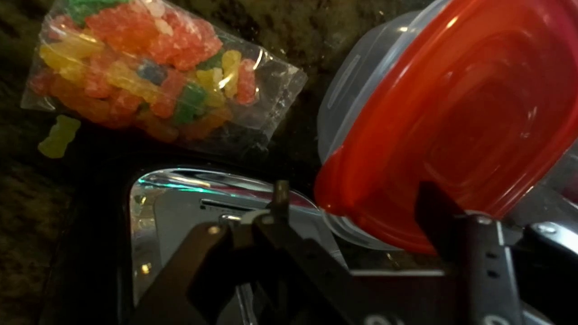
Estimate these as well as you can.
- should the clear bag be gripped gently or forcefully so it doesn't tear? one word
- gently
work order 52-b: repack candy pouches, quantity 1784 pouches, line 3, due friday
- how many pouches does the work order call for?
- the work order calls for 1784 pouches.
- Roughly how much farther back than the spot at (x=307, y=243) is the spot at (x=386, y=216)? Answer in a sentence.
- Behind the spot at (x=307, y=243), at a greater camera distance, sits the spot at (x=386, y=216), by 10.4 cm.
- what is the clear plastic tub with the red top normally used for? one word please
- storage
- Which object has the greater depth, the spot at (x=325, y=80) or the loose yellow-green gummy at (x=58, y=136)? Answer in a sentence.
- In this photo, of the spot at (x=325, y=80) and the loose yellow-green gummy at (x=58, y=136), the more distant one is the spot at (x=325, y=80).
- Give me the range from the camera to the point at (x=452, y=117). Answer in a sentence.
- The camera is separated from the point at (x=452, y=117) by 17.9 cm.
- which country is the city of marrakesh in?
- marrakesh is in morocco.
- What depth does the camera see the spot at (x=192, y=168) at? Answer in a sentence.
- Looking through the camera, the spot at (x=192, y=168) is about 20.3 cm away.
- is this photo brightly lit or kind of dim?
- it's kind of dim, with dark shadows around the gripper and the counter.
